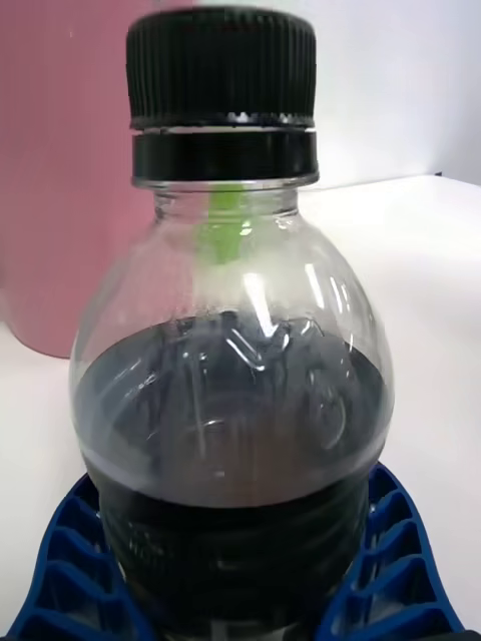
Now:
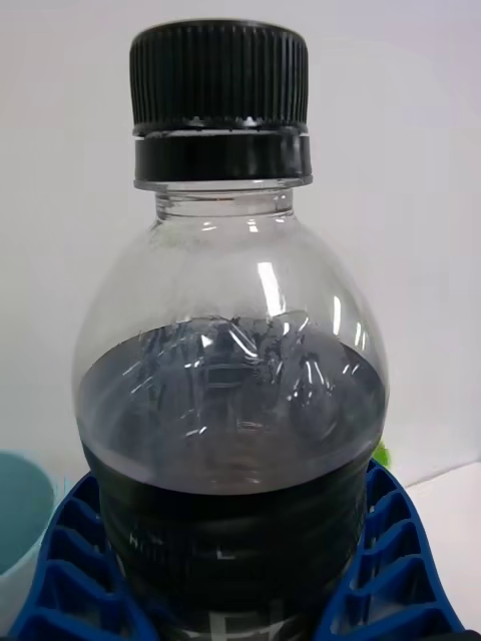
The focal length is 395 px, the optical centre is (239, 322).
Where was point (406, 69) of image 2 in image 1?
out of view
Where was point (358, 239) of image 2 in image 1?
out of view
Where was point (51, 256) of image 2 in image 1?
out of view
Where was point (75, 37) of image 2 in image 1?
out of view
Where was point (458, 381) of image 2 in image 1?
[403, 44]
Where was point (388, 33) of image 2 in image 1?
out of view
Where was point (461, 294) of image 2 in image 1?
out of view
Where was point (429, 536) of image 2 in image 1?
[364, 204]
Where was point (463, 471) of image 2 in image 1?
[412, 176]
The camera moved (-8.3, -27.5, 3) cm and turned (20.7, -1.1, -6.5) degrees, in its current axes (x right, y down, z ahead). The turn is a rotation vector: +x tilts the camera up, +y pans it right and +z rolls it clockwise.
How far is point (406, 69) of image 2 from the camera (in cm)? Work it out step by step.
Match in image 1: out of view, so can't triangulate
Depth ≈ 44.5 cm
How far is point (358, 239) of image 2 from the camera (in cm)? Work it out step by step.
Match in image 1: out of view, so can't triangulate
Depth ≈ 49.2 cm
